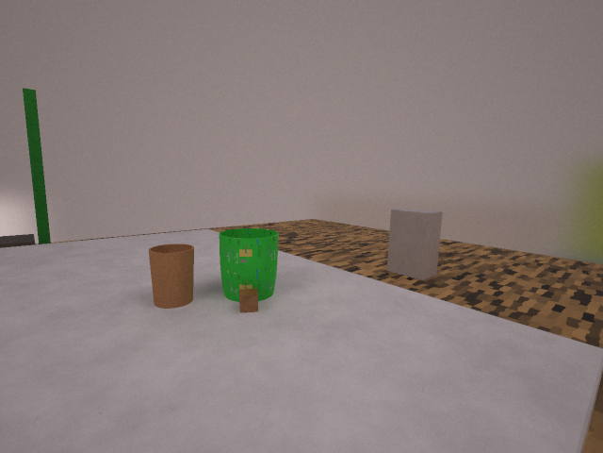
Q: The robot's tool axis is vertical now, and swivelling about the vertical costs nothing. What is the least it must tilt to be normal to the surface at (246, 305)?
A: 90°
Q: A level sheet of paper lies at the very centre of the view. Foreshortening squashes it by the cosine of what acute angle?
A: 81°
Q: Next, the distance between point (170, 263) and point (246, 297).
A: 4.4 inches
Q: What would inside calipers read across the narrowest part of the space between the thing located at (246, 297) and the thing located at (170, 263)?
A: 2.8 inches
